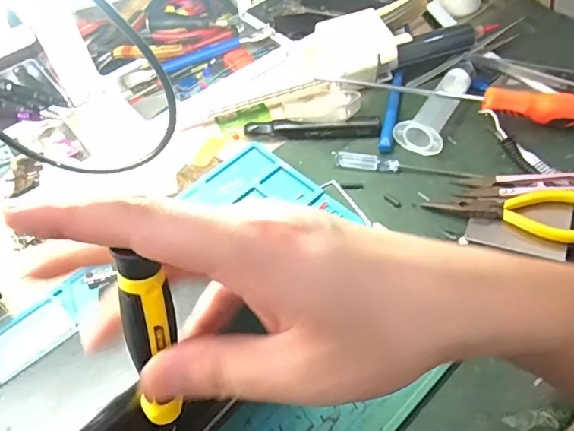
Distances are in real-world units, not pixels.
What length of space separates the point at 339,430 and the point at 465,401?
8.3 centimetres

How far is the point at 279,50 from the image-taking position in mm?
535

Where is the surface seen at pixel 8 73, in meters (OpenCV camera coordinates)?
(-0.311, -0.159, 0.543)

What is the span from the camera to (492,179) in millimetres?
417

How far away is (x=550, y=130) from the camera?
1.473 ft

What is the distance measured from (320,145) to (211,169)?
4.01 inches

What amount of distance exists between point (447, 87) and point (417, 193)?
12.8 cm

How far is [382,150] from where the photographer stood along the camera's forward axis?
0.45 m

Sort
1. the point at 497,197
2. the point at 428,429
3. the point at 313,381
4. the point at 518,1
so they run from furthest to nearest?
1. the point at 518,1
2. the point at 497,197
3. the point at 428,429
4. the point at 313,381

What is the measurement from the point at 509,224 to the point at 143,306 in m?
0.30

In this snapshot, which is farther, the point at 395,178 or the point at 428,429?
the point at 395,178

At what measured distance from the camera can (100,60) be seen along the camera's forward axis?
536 mm

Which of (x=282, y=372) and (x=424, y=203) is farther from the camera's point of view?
(x=424, y=203)

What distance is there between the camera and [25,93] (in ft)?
1.68

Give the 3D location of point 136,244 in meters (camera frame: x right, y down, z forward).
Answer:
(-0.048, 0.009, 0.156)

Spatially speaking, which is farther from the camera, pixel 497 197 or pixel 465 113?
pixel 465 113

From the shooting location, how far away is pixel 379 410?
1.038 feet

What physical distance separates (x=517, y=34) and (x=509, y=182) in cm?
19.8

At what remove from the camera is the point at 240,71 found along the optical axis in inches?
20.71

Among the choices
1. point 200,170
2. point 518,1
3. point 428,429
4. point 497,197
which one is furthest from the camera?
point 518,1

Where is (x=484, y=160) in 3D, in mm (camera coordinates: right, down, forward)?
(170, -48, 439)

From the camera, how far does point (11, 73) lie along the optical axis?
54.3cm

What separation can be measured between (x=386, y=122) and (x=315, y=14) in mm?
184
